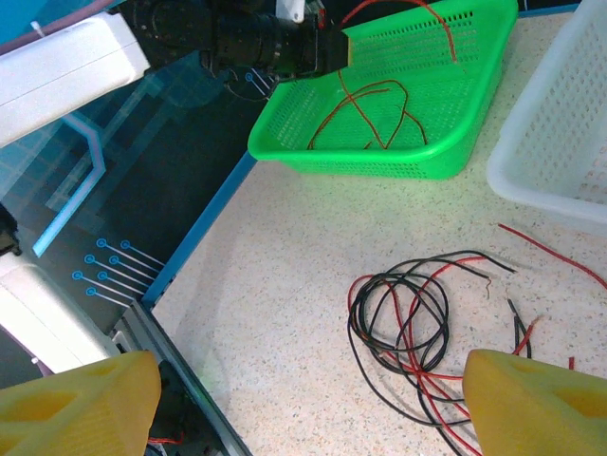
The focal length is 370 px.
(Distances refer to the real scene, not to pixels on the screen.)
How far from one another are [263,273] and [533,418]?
0.528 metres

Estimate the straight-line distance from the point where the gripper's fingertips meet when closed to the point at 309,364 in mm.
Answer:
381

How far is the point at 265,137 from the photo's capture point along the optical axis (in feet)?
2.067

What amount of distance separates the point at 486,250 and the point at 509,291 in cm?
5.2

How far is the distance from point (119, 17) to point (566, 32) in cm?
40.6

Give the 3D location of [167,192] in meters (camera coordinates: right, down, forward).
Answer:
(-0.278, -0.080, 0.749)

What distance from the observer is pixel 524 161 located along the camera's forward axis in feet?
1.101

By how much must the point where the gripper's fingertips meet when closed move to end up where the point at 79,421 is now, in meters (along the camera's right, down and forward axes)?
(-0.040, -0.002, -0.029)

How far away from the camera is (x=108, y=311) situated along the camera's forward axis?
746mm

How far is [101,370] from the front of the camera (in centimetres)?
8.0

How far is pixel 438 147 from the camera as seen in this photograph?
0.382m

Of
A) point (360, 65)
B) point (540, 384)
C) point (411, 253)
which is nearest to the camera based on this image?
point (540, 384)

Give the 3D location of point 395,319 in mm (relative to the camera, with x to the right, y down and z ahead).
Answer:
(103, 99, 418)

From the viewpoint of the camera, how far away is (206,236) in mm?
734

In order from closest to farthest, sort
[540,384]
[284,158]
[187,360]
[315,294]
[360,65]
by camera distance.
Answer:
[540,384], [315,294], [284,158], [187,360], [360,65]

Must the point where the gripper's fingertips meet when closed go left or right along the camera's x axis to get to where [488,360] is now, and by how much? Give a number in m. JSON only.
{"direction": "right", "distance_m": 0.040}

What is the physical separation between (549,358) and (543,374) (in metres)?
0.304

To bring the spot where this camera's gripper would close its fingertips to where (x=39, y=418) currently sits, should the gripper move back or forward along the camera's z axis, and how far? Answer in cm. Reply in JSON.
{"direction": "back", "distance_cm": 2.1}

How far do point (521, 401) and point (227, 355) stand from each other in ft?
1.690

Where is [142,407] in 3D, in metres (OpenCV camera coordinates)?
(-0.038, 0.041, 0.086)

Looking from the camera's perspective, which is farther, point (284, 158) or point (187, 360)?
point (187, 360)

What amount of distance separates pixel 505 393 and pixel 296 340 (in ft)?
1.391

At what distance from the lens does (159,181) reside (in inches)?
28.87

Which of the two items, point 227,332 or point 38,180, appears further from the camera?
point 38,180

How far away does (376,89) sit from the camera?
0.642m

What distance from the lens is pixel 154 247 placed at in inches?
30.16

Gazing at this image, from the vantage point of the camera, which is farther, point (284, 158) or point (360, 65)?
point (360, 65)
